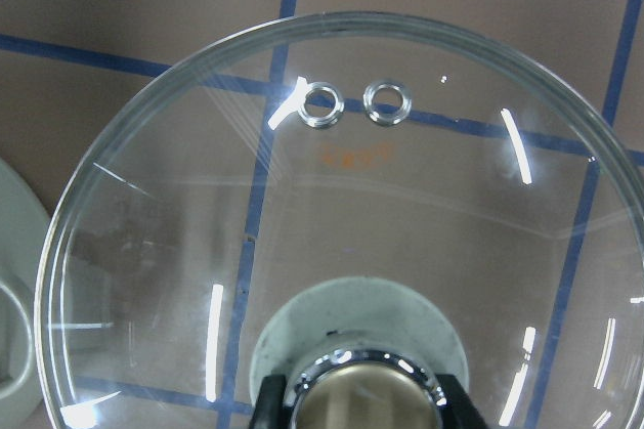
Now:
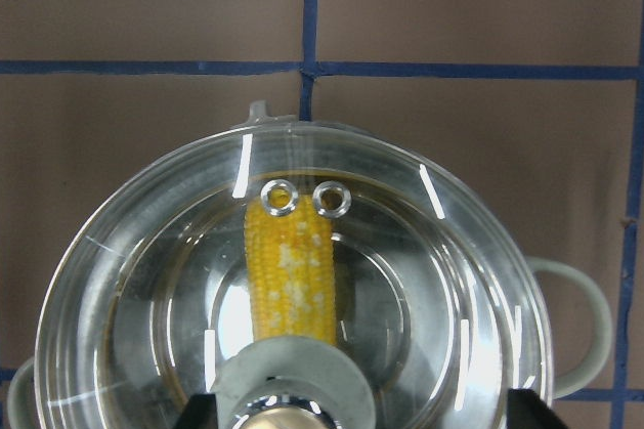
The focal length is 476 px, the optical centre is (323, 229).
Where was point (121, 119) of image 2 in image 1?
out of view
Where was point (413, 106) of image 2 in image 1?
[38, 89]
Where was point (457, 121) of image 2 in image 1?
[82, 110]
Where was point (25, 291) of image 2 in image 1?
out of view
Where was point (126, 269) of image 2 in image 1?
out of view
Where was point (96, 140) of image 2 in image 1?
out of view
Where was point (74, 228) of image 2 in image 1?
out of view
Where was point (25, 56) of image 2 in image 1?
out of view
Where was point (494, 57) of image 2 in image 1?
[124, 51]
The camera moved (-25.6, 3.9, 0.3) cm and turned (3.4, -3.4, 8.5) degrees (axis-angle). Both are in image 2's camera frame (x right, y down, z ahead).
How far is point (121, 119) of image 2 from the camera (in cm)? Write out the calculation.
In image 1: out of view, so can't triangulate
Depth ≈ 35.5 cm
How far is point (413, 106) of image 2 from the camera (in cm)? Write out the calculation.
In image 1: (38, 89)
Lens distortion: small
Corrected for the turn = (38, 89) rotated by (-3.4, 3.4, -8.5) degrees = (64, 163)
Disparity in x = 64 - 413 = -349 px
Pixels from centre = 64 - 323 = -259 px
Depth = (focal length * move right - pixels from centre * move ahead) / disparity = (476 * (-25.6) - (-259) * 0.3) / (-349) = (-12185.6 - (-77.7)) / (-349) = -12107.9 / (-349) = 34.7 cm
